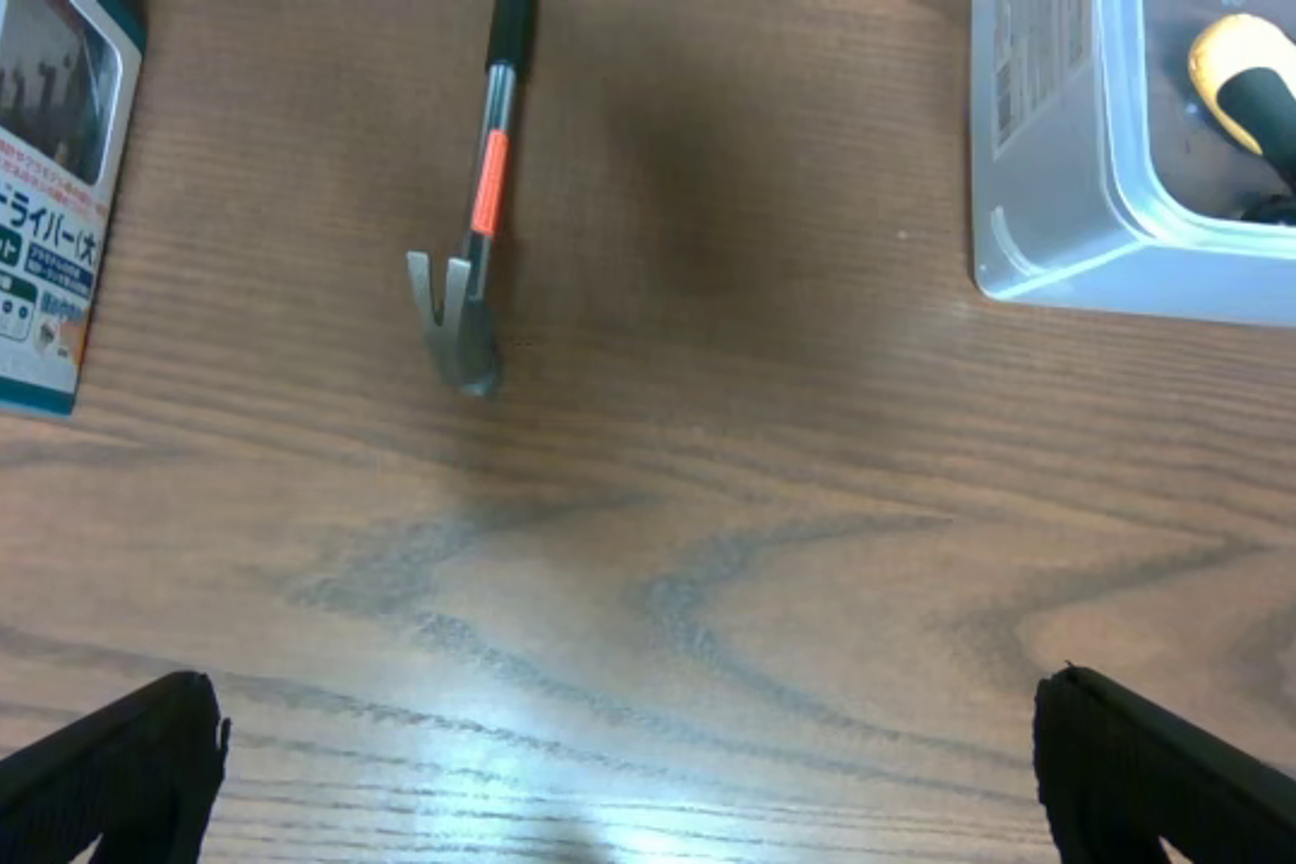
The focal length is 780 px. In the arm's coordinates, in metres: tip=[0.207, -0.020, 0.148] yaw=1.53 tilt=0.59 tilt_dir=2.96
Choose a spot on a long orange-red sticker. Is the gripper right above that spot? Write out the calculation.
Long orange-red sticker: at (493, 176)
Spot straight below the gripper: (601, 599)
Error right in the picture ≈ -0.036 m
Error up in the picture ≈ 0.129 m
Picture right, in the arm's axes = (cos(yaw), sin(yaw)) = (cos(1.53), sin(1.53)) = (0.041, 0.999)
Picture up, in the arm's axes = (-sin(yaw), cos(yaw)) = (-0.999, 0.041)
Move = error right · picture right + error up · picture up = -0.036 · (0.041, 0.999) + 0.129 · (-0.999, 0.041) = (-0.130, -0.031) m
Goal = tip + move = (0.207, -0.020) + (-0.130, -0.031) = (0.077, -0.051) m
Length of the move = √((-0.130)² + (-0.031)²) = 0.134 m
Lined up (within 0.02 m)? 0.134 ≥ 0.02, so no
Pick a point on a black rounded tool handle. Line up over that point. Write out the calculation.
Black rounded tool handle: at (1278, 97)
Spot straight below the gripper: (601, 599)
Error right in the picture ≈ 0.223 m
Error up in the picture ≈ 0.169 m
Picture right, in the arm's axes = (cos(yaw), sin(yaw)) = (cos(1.53), sin(1.53)) = (0.041, 0.999)
Picture up, in the arm's axes = (-sin(yaw), cos(yaw)) = (-0.999, 0.041)
Move = error right · picture right + error up · picture up = 0.223 · (0.041, 0.999) + 0.169 · (-0.999, 0.041) = (-0.160, 0.230) m
Goal = tip + move = (0.207, -0.020) + (-0.160, 0.230) = (0.047, 0.210) m
Length of the move = √((-0.160)² + 0.230²) = 0.280 m
Lined up already (within 0.02 m)? 0.280 ≥ 0.02, so no
